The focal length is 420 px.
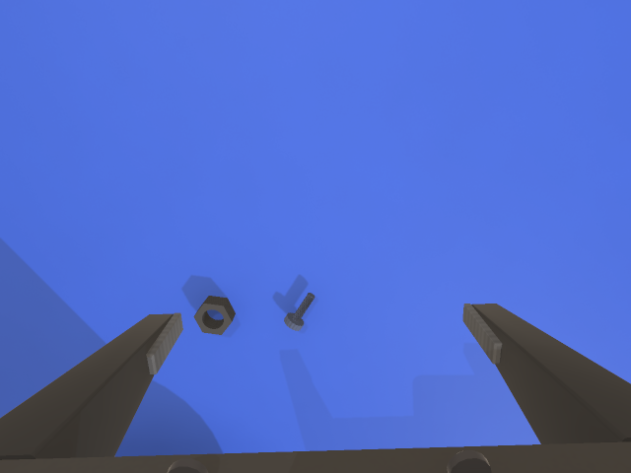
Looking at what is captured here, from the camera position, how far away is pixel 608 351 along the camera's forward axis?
20.7 cm

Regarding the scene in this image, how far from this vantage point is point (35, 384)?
227mm

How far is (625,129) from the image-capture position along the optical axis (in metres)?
0.17

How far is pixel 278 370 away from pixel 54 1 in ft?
0.62

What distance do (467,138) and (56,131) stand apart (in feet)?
0.58

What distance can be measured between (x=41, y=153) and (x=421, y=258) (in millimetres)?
178

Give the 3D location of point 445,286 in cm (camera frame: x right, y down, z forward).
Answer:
(6.2, 2.4, 19.9)

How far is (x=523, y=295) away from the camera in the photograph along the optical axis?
0.654ft

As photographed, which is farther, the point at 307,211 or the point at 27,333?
the point at 27,333

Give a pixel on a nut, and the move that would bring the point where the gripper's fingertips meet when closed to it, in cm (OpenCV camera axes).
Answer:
[209,321], offset (-5.4, 2.1, 9.4)

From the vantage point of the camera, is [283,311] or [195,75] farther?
[283,311]

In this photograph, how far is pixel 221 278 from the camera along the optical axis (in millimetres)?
202

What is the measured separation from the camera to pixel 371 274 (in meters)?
0.20

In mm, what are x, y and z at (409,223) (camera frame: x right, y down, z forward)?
(43, -6, 190)

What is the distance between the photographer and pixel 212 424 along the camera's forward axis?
231mm

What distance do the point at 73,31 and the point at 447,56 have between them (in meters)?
0.15

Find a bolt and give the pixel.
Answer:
(297,316)

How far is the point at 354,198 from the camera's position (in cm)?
18.7
